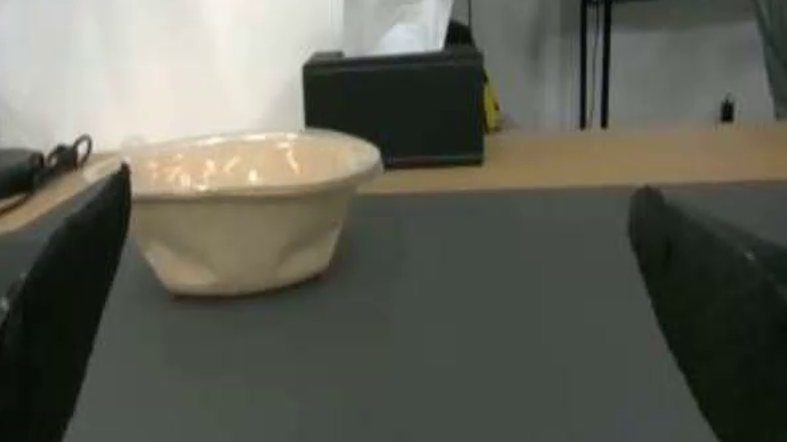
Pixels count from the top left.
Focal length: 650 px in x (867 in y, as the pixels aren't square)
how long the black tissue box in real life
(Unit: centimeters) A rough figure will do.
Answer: Approximately 19 cm
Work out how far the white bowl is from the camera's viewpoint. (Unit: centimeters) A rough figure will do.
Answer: Approximately 42 cm
